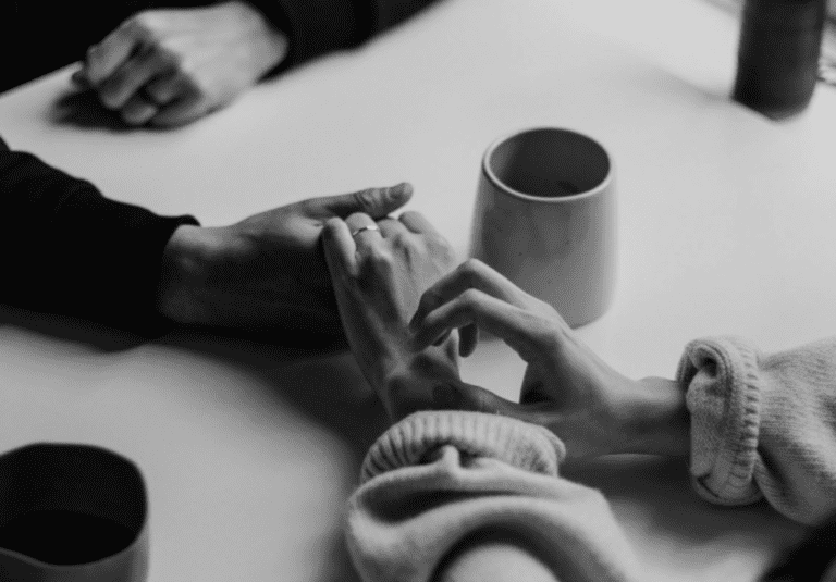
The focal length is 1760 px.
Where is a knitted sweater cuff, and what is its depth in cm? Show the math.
Location: (465, 441)
Edges: (369, 449), (561, 441)
Apparent size = sqrt((561 - 369)**2 + (449 - 441)**2) = 192 px
Actual size ~ 9.7 cm
Distance = focal length * actual size / apparent size = 1760 * 9.7 / 192 = 88.9 cm
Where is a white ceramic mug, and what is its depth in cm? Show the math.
Location: (551, 219)
Edges: (525, 129), (581, 323)
Apparent size = sqrt((581 - 525)**2 + (323 - 129)**2) = 202 px
Actual size ~ 11.7 cm
Distance = focal length * actual size / apparent size = 1760 * 11.7 / 202 = 101.9 cm
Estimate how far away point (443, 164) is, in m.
1.173
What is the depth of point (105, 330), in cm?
105.6
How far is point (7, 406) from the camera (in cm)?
99.5
